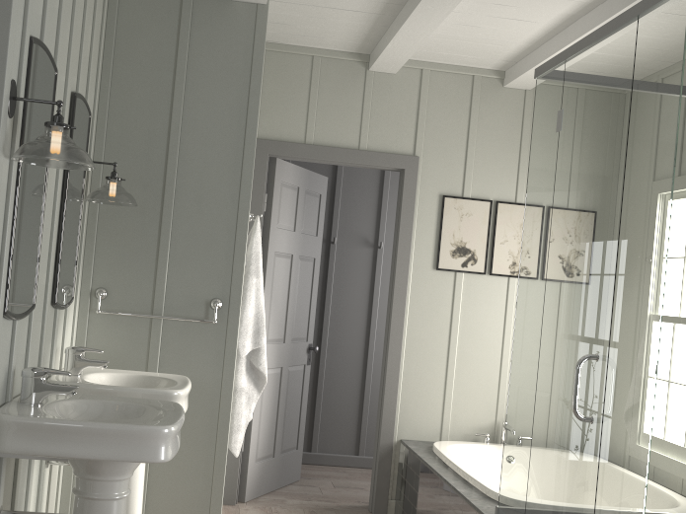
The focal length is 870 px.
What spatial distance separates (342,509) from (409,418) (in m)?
0.69

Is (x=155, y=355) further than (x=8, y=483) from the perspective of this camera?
Yes

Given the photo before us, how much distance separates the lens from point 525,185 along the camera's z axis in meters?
5.48

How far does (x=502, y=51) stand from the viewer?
5048mm

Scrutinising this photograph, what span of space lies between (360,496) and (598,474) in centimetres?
310

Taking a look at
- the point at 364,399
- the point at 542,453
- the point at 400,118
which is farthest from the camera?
the point at 364,399

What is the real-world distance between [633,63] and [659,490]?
1336 mm

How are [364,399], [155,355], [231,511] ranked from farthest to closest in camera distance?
[364,399] → [231,511] → [155,355]

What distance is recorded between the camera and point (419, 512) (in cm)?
474

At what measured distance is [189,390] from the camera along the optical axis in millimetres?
3502

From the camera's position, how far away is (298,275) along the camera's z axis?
5714 mm

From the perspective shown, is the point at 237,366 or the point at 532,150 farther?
the point at 237,366

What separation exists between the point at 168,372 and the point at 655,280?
239cm

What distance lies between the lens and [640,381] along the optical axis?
2600 mm

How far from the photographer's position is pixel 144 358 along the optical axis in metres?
4.12

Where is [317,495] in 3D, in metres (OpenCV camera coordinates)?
(-0.17, 1.54, 5.60)

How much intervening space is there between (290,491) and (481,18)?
124 inches

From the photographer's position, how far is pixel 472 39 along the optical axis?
16.0ft

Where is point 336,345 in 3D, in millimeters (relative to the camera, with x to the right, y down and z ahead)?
(-54, 674, 6602)

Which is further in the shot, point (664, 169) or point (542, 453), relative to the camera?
point (542, 453)

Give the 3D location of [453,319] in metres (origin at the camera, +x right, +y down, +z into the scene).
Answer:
(0.68, 0.38, 5.38)

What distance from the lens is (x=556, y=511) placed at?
3095 millimetres

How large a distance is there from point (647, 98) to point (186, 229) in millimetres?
2234
